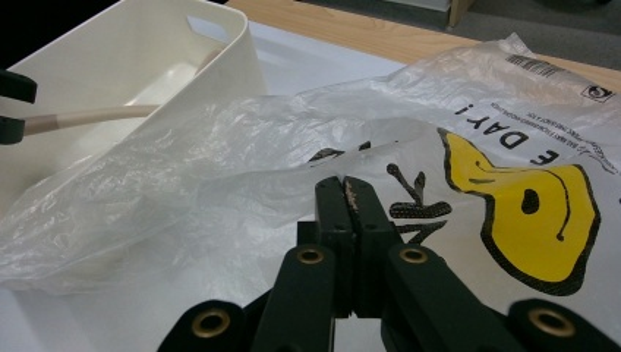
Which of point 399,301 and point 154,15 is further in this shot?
point 154,15

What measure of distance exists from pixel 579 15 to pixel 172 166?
164.4cm

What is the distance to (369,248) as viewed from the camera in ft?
0.246

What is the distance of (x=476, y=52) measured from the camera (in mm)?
282

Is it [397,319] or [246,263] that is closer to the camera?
[397,319]

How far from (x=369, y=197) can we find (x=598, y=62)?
144.8 centimetres

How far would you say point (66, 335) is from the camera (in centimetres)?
23.7

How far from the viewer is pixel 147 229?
254mm

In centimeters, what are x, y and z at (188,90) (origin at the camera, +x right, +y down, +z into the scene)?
(-9.1, -6.4, 23.7)

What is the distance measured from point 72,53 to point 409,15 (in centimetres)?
141.3

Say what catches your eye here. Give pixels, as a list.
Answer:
- clear plastic bag (182, 169)

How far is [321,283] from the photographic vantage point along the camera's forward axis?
0.199ft

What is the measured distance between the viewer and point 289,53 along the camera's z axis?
391 millimetres

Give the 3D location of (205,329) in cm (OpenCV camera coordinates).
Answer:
(-1.8, 2.6, 5.4)

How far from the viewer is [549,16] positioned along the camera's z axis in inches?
49.85

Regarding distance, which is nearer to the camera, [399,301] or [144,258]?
[399,301]

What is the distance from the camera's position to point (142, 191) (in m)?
0.236

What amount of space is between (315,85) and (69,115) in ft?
0.781
